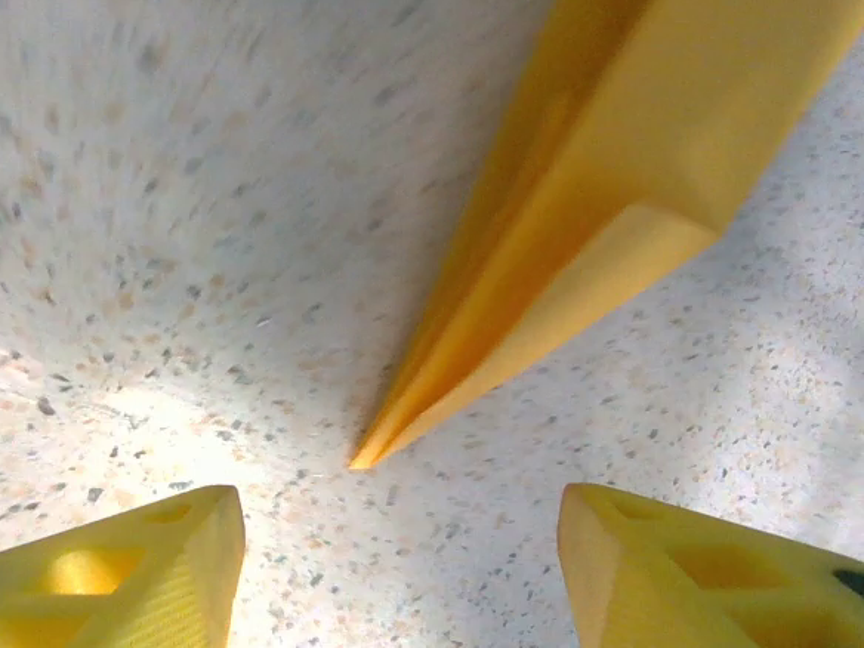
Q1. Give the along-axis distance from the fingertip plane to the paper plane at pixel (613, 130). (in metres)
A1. 0.080

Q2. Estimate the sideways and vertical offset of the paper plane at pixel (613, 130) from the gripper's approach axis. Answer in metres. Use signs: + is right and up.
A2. +0.053, +0.046

